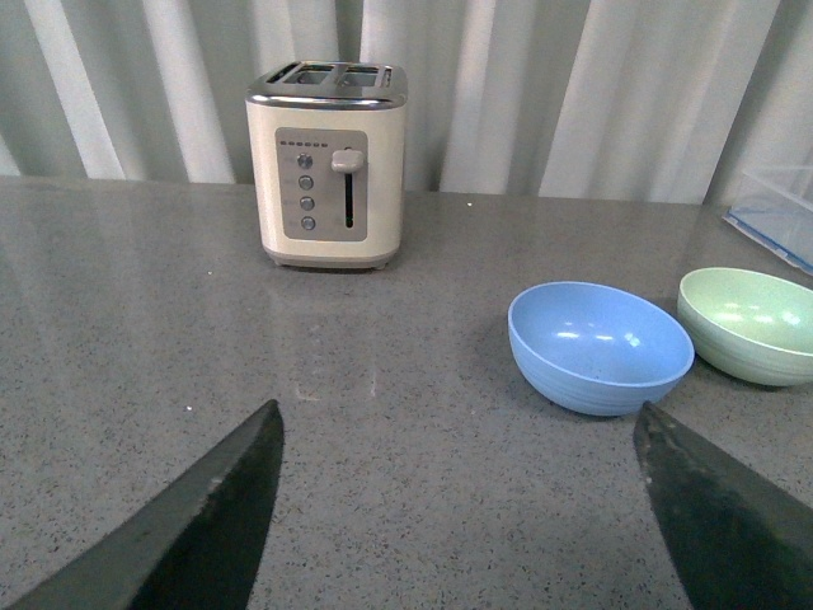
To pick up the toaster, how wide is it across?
about 14.1 cm
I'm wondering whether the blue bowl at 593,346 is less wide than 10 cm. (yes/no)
no
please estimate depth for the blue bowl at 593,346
about 42.7 cm
